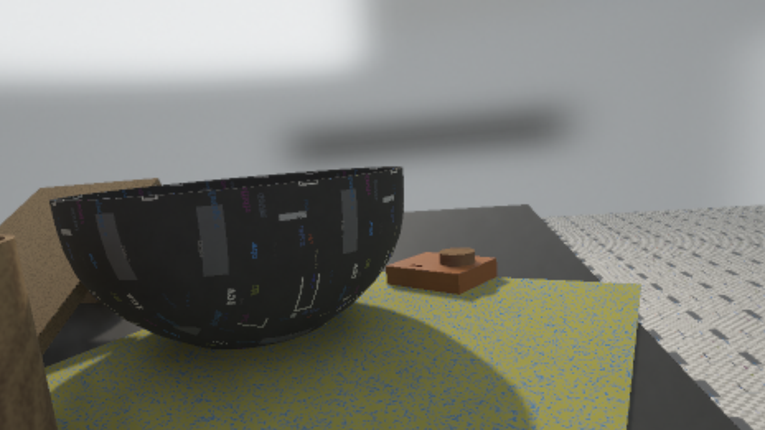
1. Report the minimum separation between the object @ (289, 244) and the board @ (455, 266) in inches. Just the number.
1.2
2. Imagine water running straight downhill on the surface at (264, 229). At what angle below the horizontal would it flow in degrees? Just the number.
85
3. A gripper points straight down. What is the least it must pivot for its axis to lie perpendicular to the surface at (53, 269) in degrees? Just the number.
28
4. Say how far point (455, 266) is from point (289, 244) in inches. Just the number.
6.9
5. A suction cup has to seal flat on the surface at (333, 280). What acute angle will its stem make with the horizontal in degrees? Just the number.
29
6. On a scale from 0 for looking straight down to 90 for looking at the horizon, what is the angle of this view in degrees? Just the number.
83
